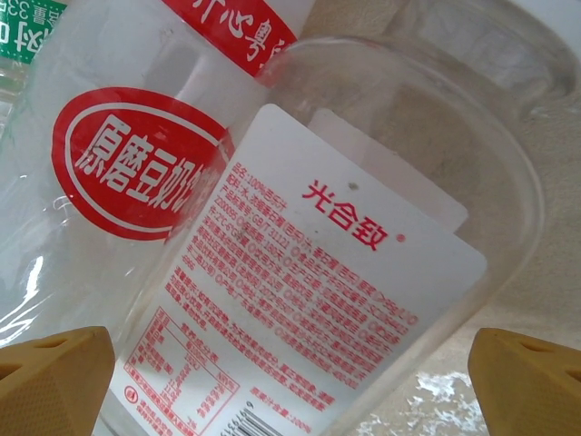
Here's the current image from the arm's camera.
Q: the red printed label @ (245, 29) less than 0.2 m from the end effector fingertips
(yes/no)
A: yes
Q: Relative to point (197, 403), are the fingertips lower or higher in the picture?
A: higher
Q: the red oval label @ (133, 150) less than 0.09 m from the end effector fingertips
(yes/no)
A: yes
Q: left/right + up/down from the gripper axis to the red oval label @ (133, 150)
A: left by 0.034 m and up by 0.050 m
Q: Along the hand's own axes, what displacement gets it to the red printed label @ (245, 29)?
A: left by 0.010 m, up by 0.074 m and forward by 0.017 m
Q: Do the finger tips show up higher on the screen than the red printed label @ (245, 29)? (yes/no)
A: no
